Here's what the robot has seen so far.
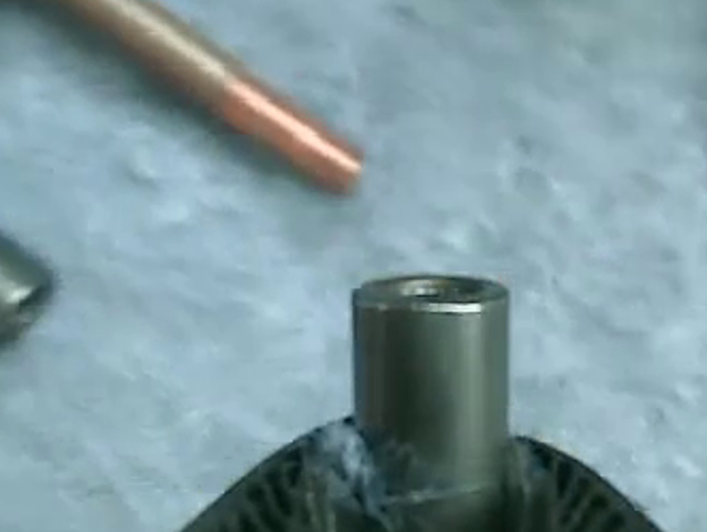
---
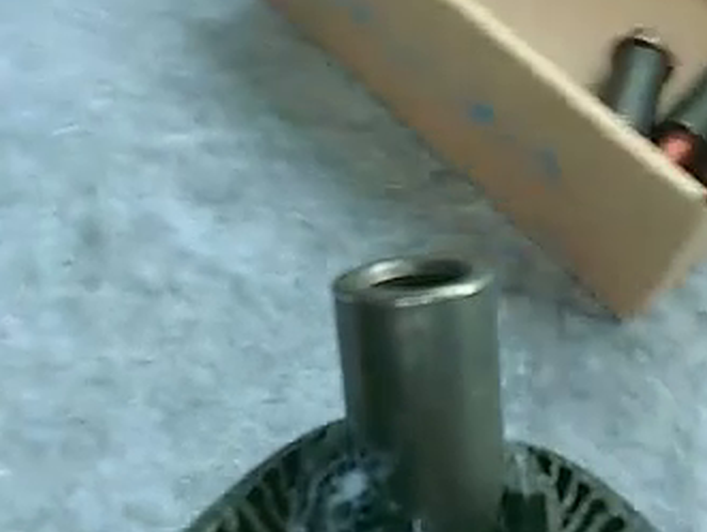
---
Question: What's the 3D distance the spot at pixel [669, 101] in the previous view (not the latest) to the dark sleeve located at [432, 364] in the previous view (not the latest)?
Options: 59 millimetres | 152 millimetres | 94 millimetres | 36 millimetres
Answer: 94 millimetres

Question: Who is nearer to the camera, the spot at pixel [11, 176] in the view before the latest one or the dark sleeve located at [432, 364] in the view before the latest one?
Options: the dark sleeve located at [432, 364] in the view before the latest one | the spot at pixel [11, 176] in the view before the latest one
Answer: the dark sleeve located at [432, 364] in the view before the latest one

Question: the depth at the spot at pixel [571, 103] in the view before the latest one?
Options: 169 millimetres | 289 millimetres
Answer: 169 millimetres

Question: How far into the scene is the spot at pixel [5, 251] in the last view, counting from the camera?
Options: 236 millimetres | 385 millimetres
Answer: 236 millimetres

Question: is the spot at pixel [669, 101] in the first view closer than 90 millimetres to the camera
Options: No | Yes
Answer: No

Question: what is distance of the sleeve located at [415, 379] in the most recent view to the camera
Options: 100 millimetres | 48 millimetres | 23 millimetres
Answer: 100 millimetres

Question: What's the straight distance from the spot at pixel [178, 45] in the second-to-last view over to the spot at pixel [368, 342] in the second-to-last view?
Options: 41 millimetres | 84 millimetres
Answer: 84 millimetres

